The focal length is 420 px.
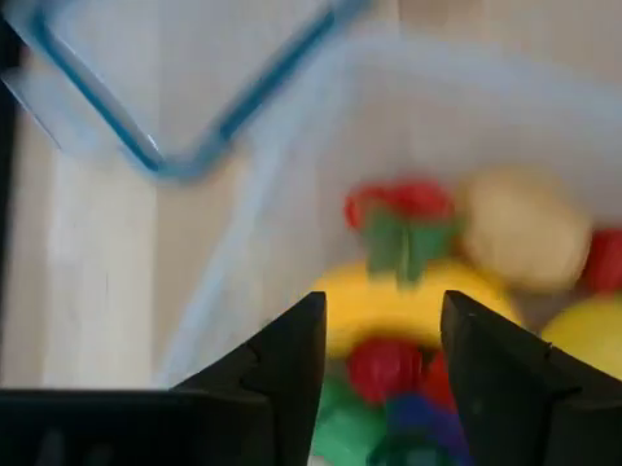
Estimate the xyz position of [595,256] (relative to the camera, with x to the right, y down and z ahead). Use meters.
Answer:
(0.099, 0.008, 0.138)

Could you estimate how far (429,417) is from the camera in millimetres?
128

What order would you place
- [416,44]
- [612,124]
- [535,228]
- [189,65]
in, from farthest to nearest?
[189,65]
[416,44]
[612,124]
[535,228]

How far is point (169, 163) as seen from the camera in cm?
23.0

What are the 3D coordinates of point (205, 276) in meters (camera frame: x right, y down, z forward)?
(-0.052, 0.022, 0.214)

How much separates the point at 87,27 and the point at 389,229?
0.235m

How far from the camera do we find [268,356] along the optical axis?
0.070 metres

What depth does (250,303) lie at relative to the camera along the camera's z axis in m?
0.204

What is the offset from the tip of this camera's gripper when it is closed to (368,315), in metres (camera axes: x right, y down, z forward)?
(0.001, 0.010, 0.044)

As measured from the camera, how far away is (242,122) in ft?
0.726

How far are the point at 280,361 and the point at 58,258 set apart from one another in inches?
8.66

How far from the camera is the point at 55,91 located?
25.9cm

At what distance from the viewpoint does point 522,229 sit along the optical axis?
0.452ft

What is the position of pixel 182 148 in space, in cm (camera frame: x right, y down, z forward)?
(-6.7, -4.5, 22.9)

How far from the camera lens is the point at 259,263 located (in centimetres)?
20.6

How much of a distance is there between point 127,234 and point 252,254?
7.4cm

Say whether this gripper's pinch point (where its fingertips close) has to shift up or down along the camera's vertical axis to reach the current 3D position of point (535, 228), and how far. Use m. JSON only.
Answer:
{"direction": "up", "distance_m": 0.022}

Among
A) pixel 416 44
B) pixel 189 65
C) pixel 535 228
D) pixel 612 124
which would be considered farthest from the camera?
pixel 189 65

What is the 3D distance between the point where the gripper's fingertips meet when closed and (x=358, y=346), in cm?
4.9

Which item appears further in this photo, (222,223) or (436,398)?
(222,223)

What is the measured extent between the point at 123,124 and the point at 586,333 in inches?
9.54

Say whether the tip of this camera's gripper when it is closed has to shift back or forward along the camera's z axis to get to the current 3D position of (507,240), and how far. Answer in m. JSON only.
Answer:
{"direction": "forward", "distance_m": 0.032}

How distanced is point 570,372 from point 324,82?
184mm

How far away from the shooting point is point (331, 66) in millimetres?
213

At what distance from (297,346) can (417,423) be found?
75mm

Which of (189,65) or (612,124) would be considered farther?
(189,65)
